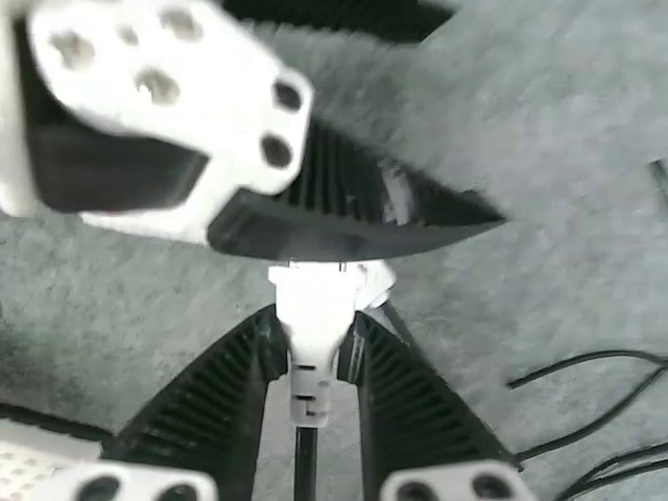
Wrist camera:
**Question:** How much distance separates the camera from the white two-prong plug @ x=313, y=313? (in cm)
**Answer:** about 12.0 cm

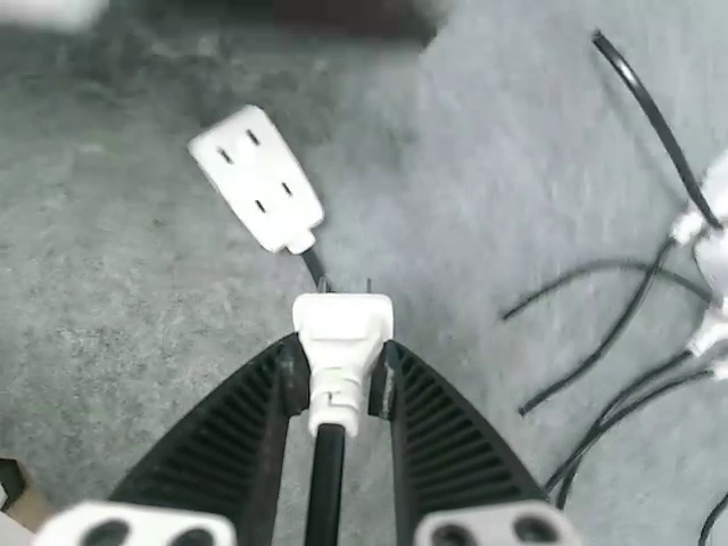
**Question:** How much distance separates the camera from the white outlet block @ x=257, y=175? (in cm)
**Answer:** about 19.1 cm

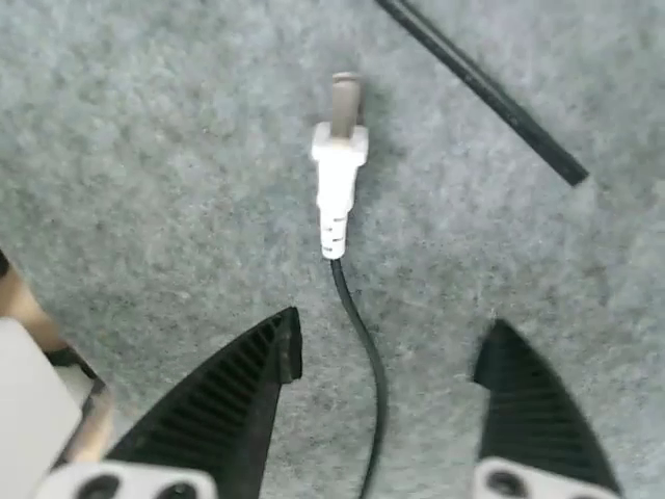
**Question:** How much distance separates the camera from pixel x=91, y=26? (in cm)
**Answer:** about 12.7 cm

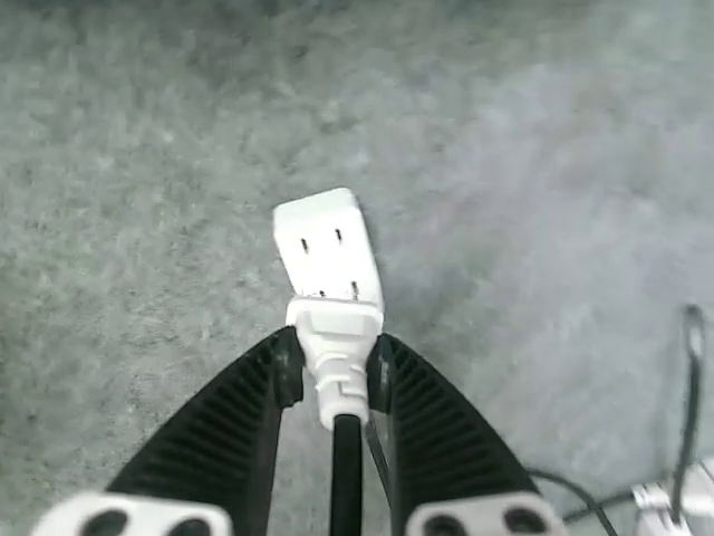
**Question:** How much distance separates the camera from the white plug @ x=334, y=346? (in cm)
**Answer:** about 12.1 cm

